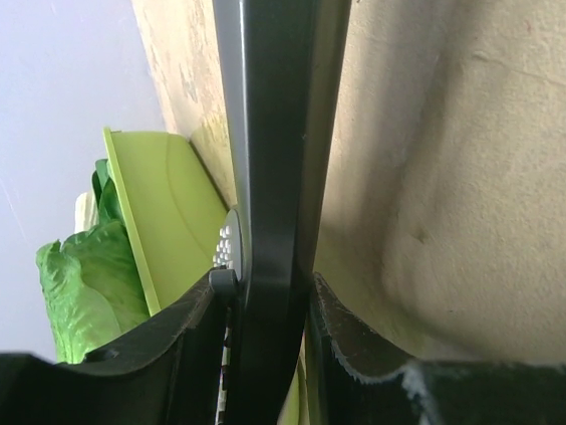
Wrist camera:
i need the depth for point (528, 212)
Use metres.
~0.075 metres

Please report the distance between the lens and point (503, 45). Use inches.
~2.7 inches

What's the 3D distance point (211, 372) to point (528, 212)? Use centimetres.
~7.9 centimetres

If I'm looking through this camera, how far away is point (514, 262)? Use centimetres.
~8.1 centimetres

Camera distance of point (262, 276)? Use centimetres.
~9.9 centimetres

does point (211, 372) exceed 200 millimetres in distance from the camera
No

